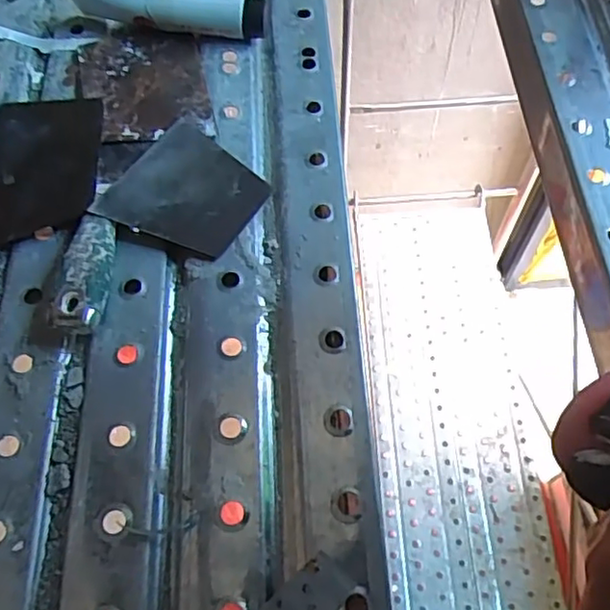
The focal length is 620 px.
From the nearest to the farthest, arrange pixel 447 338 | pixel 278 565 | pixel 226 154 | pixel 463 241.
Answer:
1. pixel 278 565
2. pixel 226 154
3. pixel 447 338
4. pixel 463 241

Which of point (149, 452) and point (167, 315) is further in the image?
point (167, 315)

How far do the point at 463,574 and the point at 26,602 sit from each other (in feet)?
4.673

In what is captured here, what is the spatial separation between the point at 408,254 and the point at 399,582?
98.8 centimetres

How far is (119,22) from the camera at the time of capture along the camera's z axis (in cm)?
55.8

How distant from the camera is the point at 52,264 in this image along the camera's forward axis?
44.4cm

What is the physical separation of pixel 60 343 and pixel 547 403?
5.489 ft

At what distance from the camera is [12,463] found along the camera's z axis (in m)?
0.378

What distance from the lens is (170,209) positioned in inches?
17.74

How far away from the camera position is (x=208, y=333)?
16.22 inches

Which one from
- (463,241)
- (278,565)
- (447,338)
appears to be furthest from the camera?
(463,241)

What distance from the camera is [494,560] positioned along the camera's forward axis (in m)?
1.565

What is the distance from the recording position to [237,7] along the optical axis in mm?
524

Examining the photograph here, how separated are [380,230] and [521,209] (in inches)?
20.21

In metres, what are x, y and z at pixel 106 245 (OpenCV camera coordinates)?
(-0.138, -0.041, 0.430)

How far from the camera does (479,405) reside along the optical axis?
69.53 inches

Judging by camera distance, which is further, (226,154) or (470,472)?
(470,472)

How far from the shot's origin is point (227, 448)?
376 mm

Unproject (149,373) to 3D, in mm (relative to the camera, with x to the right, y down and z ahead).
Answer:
(-101, 45, 402)

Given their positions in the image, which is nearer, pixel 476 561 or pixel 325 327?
pixel 325 327

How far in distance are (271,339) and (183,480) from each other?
0.107 m

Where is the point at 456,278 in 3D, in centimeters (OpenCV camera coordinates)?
(48.4, -8.4, 197.6)

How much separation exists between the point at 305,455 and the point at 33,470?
16.6cm
